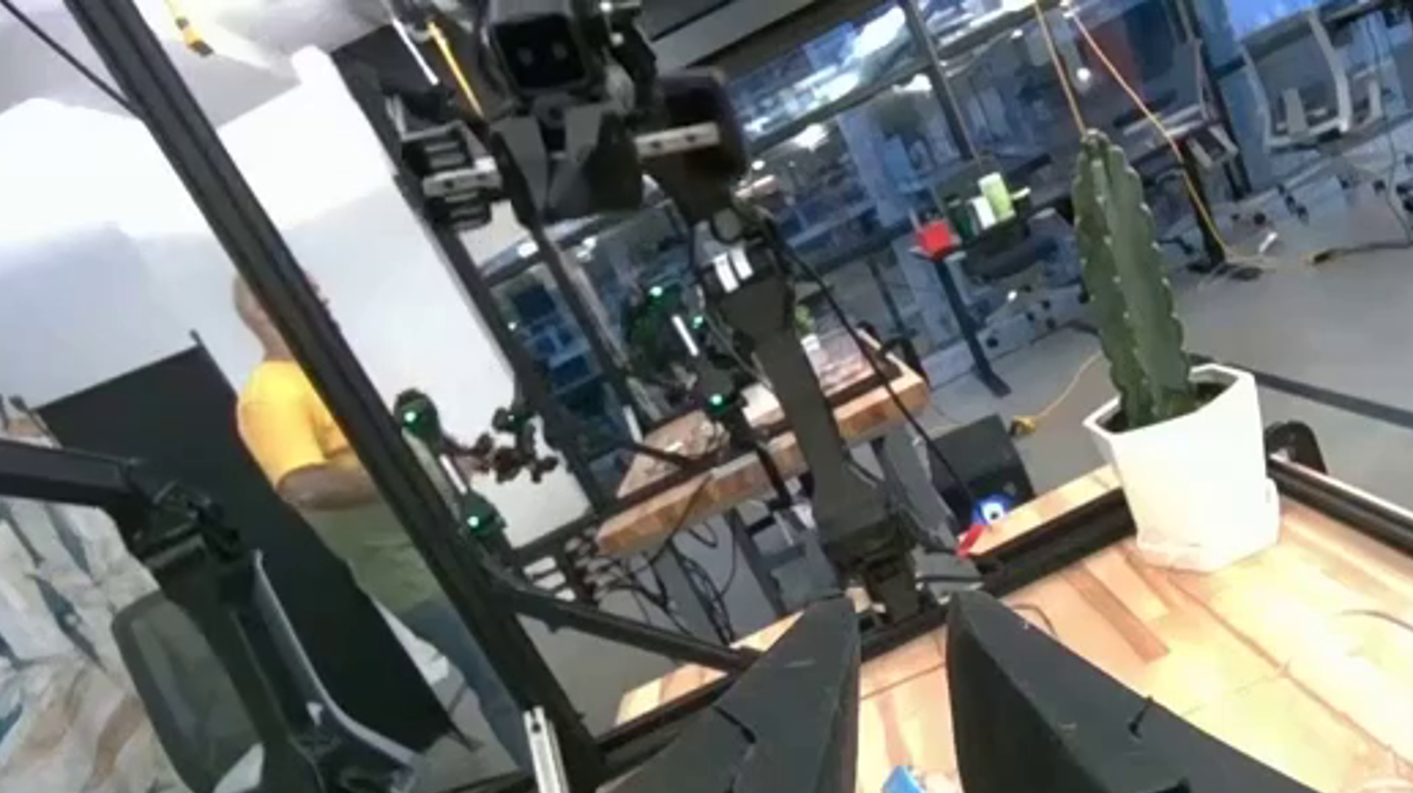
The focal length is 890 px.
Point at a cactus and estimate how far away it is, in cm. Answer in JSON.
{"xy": [1116, 228], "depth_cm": 69.3}
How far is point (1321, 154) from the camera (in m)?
4.593
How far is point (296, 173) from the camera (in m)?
3.619
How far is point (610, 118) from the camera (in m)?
0.498
